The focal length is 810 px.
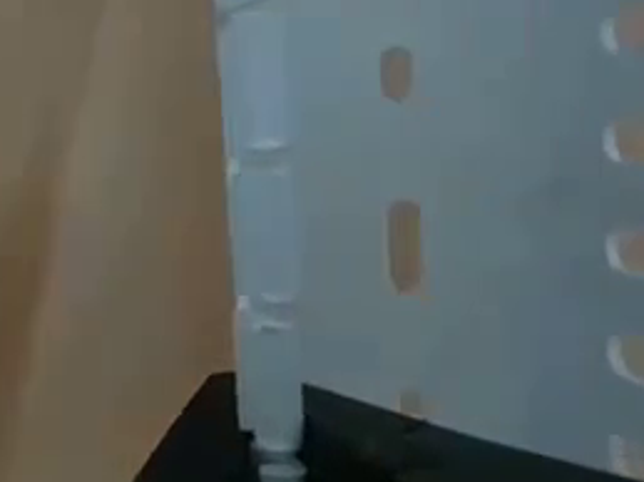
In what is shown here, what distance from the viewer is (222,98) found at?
0.150m

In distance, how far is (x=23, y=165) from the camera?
0.453 ft

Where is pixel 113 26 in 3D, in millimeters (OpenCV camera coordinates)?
(-38, -39, 145)

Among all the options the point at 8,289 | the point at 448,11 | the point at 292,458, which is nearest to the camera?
the point at 292,458

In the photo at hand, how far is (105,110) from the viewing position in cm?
14.3

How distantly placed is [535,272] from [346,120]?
0.048m

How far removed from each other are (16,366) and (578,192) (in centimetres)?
11.2

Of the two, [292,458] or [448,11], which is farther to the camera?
[448,11]

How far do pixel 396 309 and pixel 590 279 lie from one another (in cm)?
4.2

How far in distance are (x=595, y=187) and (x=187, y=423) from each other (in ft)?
0.364

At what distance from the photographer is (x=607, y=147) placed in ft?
0.558

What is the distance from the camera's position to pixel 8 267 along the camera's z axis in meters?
0.136

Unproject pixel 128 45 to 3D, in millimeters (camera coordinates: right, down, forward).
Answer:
(-36, -36, 145)

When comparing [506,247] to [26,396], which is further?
[506,247]

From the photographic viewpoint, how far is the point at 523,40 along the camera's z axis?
162mm

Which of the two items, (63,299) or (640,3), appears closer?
(63,299)

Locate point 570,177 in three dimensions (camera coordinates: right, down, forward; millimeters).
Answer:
(47, -12, 166)

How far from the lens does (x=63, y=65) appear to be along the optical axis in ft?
0.463

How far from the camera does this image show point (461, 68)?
157 mm

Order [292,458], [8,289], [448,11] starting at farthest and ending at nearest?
1. [448,11]
2. [8,289]
3. [292,458]

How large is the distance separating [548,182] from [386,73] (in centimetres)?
3.9

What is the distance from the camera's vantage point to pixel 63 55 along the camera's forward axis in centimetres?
14.1
